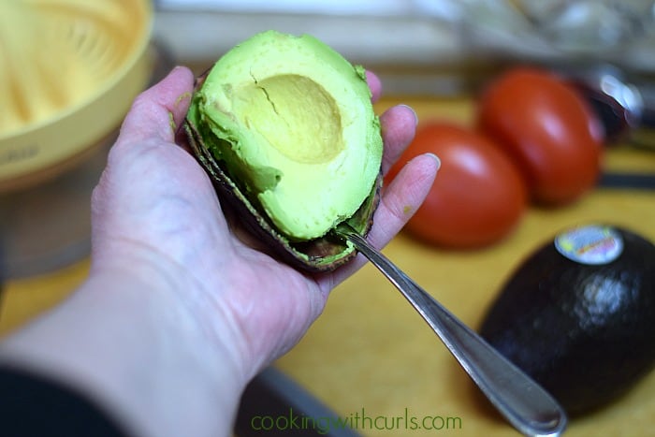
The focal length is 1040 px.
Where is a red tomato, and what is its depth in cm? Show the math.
Position in the image: (544, 133)
Edge pixels: (501, 75), (587, 190)
Apparent span = √((587 − 501)² + (190 − 75)²) = 144 px
Actual span ≈ 7.0 cm
Distance from the camera = focal length × actual span / apparent span = 1040 × 7.0 / 144 = 50.6 cm
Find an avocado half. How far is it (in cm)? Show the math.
Position in the image: (289, 143)
Edge pixels: (248, 40), (338, 265)
Apparent span = √((338 − 248)² + (265 − 40)²) = 242 px
Actual span ≈ 8.4 cm
Distance from the camera = focal length × actual span / apparent span = 1040 × 8.4 / 242 = 36.1 cm
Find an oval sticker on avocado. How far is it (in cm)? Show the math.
Position in the image: (589, 244)
Edge pixels: (555, 243), (622, 245)
Apparent span = √((622 − 555)² + (245 − 243)²) = 67 px
Actual span ≈ 2.8 cm
Distance from the camera = focal length × actual span / apparent span = 1040 × 2.8 / 67 = 43.5 cm
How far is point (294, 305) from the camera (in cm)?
35.6
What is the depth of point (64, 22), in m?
0.541
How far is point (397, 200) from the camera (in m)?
0.393
